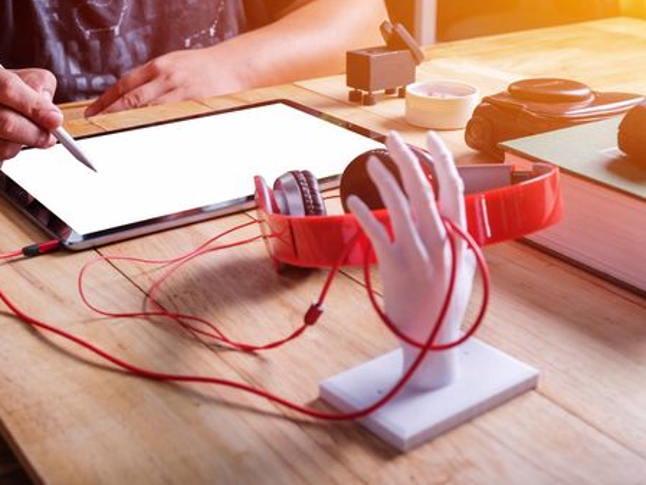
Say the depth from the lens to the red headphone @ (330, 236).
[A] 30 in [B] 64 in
[A]
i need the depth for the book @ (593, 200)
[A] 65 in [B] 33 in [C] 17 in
[B]
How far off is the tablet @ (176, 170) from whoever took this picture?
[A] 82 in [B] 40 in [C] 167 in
[B]
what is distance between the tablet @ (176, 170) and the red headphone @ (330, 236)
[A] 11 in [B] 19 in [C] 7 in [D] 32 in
[A]
